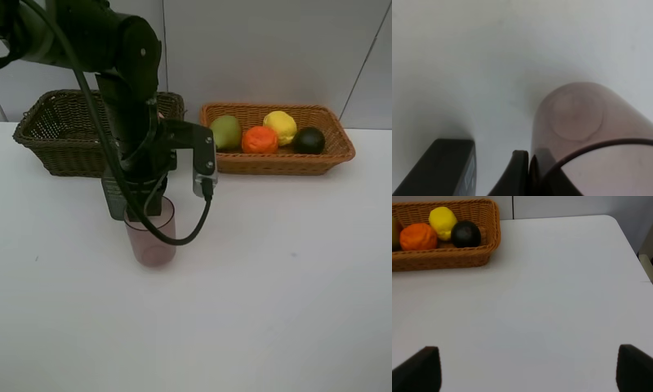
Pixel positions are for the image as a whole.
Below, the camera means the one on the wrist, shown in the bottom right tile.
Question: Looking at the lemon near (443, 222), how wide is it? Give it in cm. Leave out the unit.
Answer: 6

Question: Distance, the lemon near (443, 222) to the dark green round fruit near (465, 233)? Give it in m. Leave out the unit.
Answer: 0.06

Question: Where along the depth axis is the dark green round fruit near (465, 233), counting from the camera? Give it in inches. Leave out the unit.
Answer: 20

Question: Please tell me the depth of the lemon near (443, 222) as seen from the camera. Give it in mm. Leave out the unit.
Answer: 529

